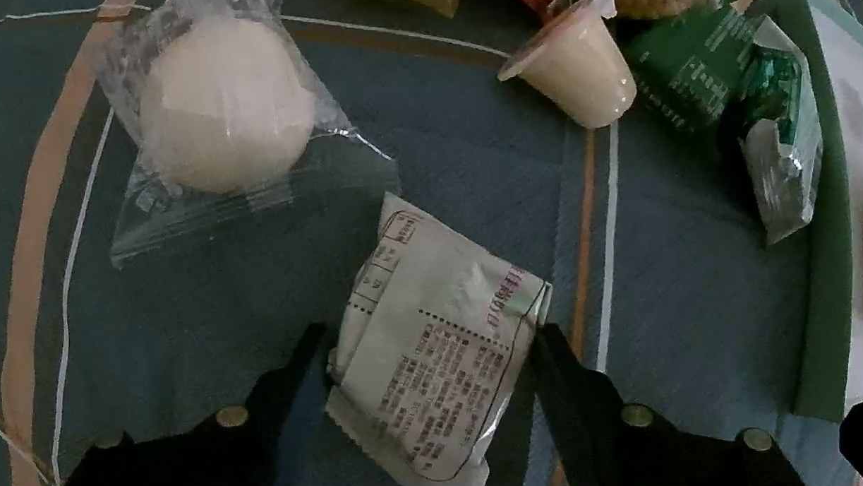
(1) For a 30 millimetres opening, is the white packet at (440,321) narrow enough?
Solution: no
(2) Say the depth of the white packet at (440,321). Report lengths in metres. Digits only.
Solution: 0.112
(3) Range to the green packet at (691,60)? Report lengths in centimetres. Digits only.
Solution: 13.2
